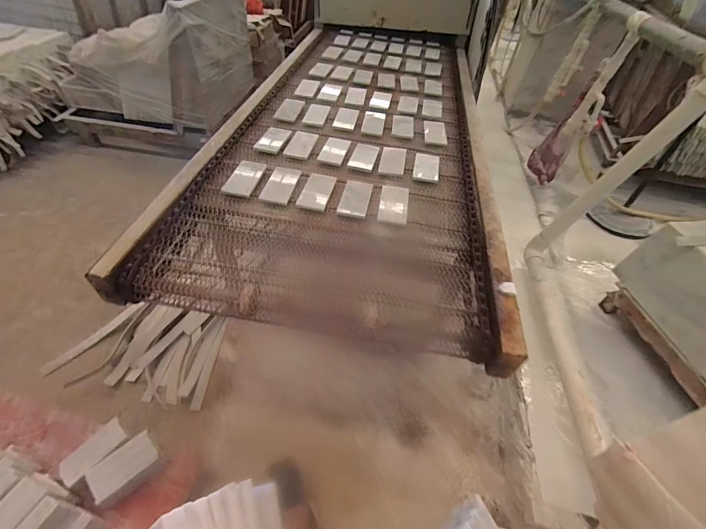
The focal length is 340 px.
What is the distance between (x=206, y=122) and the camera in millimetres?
1957

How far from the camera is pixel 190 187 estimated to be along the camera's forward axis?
880mm

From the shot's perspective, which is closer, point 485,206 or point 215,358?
point 485,206

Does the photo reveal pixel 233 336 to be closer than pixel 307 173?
No

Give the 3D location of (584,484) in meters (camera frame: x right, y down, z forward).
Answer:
(0.787, 0.748, 1.143)

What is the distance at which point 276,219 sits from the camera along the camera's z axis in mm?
852

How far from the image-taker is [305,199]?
0.893 metres

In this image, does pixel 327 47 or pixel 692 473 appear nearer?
pixel 692 473

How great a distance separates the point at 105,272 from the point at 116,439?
0.506m

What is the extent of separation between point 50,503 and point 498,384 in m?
1.350

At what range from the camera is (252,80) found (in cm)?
232.4

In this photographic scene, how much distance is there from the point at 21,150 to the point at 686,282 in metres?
3.212

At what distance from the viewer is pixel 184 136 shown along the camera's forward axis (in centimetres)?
200.3

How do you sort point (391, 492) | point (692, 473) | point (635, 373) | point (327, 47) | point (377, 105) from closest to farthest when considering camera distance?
point (692, 473)
point (391, 492)
point (377, 105)
point (635, 373)
point (327, 47)

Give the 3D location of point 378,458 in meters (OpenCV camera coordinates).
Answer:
(0.085, 0.656, 1.136)

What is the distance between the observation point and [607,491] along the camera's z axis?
0.860m

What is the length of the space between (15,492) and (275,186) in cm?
91.6

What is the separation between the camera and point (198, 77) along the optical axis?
1759 mm

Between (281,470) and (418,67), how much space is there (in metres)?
1.710

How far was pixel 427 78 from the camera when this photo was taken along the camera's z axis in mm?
1506

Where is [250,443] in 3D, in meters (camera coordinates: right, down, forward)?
(-0.357, 0.622, 1.167)

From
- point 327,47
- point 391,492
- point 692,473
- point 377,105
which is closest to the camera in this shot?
point 692,473

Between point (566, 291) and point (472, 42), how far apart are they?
1.401 metres
